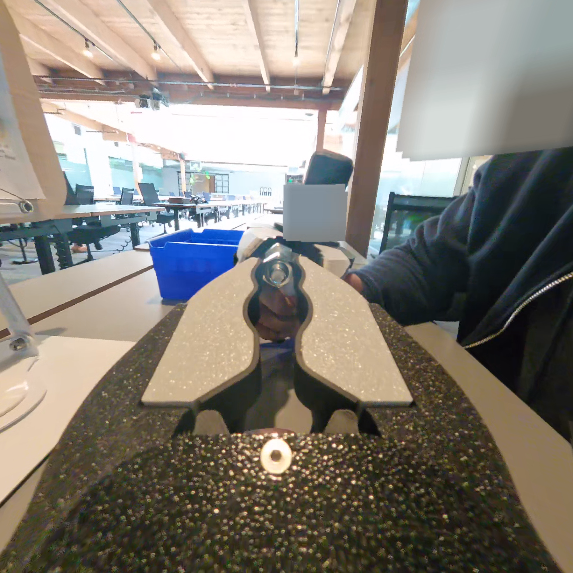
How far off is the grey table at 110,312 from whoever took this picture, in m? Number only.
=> 0.384
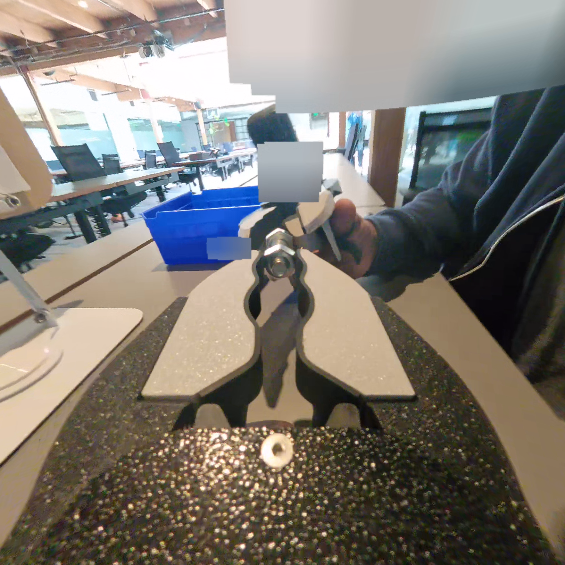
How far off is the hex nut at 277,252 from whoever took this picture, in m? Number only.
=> 0.134
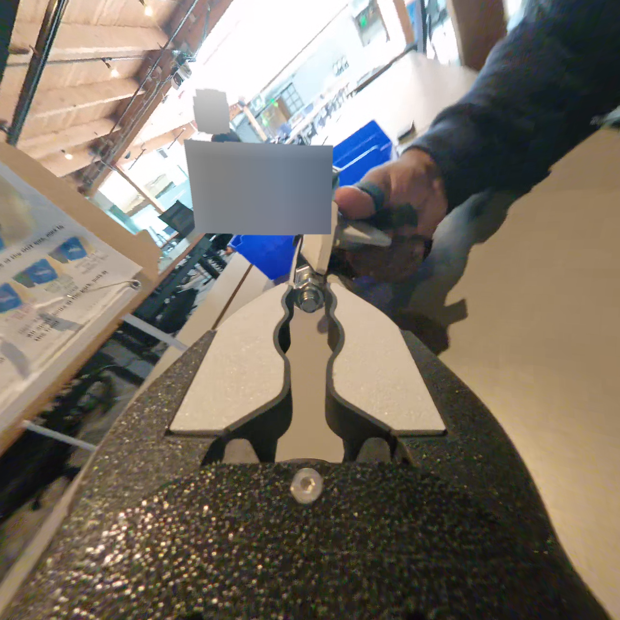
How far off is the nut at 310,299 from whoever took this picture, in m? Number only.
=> 0.131
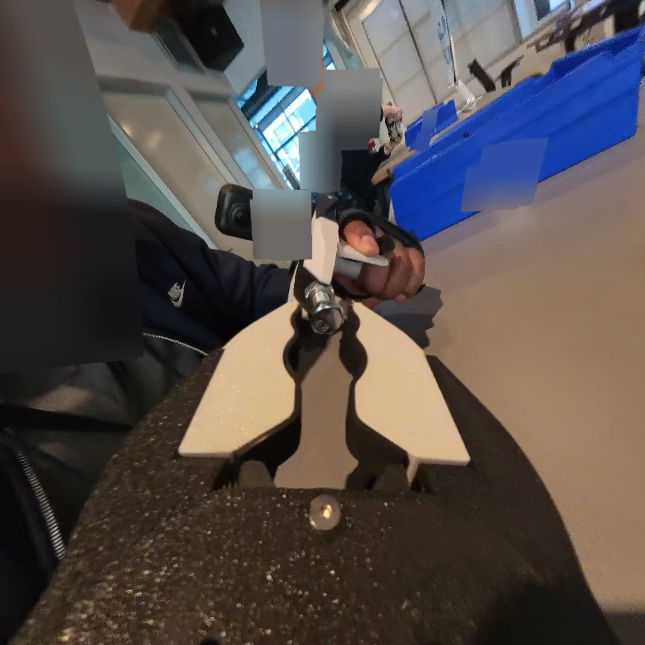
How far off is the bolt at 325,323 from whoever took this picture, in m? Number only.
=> 0.138
